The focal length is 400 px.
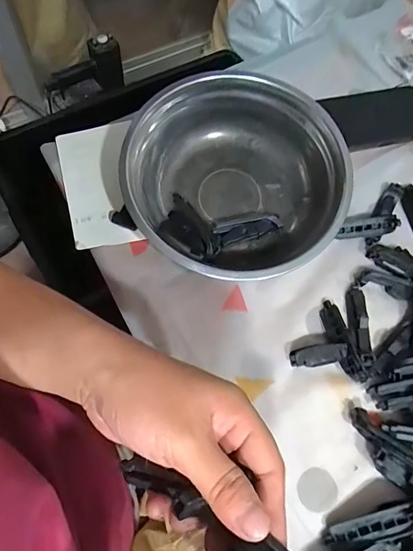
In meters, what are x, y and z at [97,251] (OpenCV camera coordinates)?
(-0.105, -0.024, 0.390)

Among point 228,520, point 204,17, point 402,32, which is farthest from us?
point 204,17

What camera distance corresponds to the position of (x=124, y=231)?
395 millimetres

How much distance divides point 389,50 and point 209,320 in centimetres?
42.0

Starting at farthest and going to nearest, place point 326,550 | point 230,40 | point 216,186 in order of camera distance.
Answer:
point 230,40 > point 216,186 > point 326,550

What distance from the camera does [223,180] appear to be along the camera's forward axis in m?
0.421

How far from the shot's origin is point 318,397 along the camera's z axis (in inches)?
13.86

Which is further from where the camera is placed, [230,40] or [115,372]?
[230,40]

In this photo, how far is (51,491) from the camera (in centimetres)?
23.8

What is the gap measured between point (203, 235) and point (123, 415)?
0.222 meters

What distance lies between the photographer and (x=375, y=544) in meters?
0.295

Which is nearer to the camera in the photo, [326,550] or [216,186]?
[326,550]

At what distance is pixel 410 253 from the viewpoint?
408 millimetres

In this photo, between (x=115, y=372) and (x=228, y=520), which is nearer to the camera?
(x=228, y=520)

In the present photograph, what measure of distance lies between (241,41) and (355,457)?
1147 millimetres

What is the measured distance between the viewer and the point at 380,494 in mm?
320

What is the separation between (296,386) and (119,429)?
0.663 feet

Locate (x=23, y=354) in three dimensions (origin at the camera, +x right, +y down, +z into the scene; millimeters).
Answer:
(-106, 46, 233)

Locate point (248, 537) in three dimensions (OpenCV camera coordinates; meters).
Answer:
(0.018, 0.114, 0.175)

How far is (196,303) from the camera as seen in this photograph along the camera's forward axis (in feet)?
1.219

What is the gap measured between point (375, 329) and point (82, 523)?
0.299 m

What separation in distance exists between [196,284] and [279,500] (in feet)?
0.699

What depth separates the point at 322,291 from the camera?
38.9 centimetres
